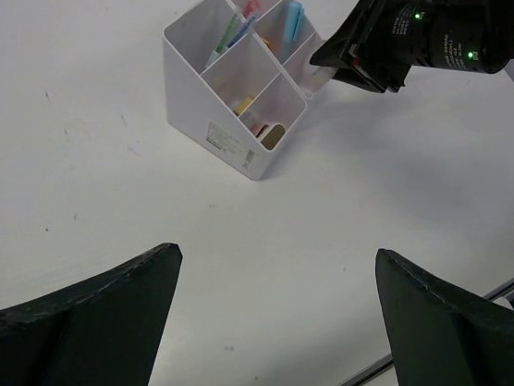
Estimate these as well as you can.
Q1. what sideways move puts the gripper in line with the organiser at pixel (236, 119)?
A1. 2.1 inches to the left to line up with the organiser at pixel (236, 119).

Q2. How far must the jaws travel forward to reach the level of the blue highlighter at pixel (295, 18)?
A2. 15.2 inches along the approach axis.

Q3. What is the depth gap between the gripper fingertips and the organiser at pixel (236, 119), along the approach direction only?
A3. That'd be 9.1 inches.

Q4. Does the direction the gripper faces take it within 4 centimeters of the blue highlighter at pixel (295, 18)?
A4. no

